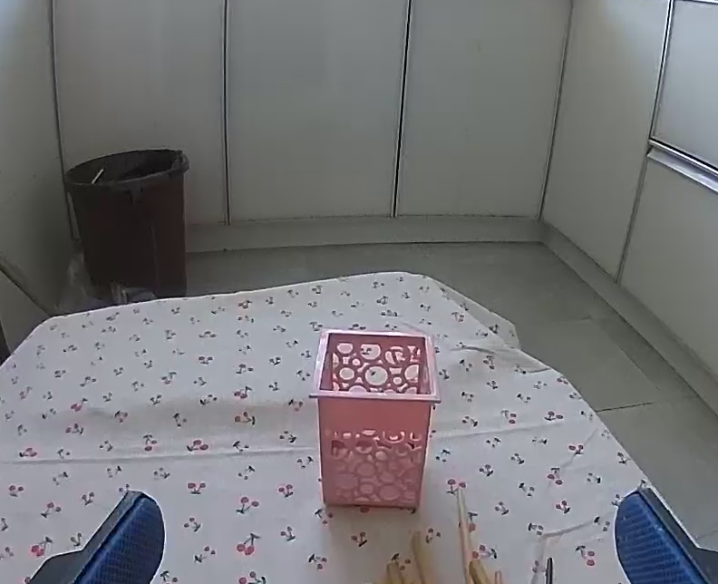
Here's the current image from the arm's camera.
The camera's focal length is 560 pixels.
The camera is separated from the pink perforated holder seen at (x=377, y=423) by 0.340 m.
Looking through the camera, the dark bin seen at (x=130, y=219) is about 0.990 m away.
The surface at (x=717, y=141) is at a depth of 0.793 m.
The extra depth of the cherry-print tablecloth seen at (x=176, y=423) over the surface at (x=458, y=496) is 0.059 m.
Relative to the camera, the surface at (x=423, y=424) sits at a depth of 0.341 m.
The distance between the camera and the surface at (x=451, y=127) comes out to 1.316 m.
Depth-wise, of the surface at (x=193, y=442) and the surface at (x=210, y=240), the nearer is the surface at (x=193, y=442).
